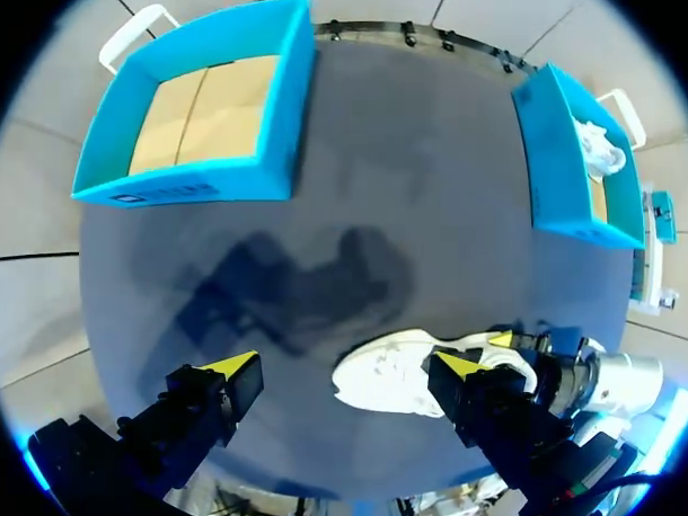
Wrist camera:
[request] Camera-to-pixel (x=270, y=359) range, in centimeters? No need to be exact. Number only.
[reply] 32
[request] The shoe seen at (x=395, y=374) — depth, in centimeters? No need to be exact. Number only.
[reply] 26
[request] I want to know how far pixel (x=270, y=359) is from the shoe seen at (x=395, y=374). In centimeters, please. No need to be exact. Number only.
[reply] 19
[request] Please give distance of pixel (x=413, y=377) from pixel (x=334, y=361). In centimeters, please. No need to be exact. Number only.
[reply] 12
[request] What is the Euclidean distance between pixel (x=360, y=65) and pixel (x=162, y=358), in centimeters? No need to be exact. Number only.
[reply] 64
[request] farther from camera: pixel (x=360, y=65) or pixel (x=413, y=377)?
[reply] pixel (x=360, y=65)
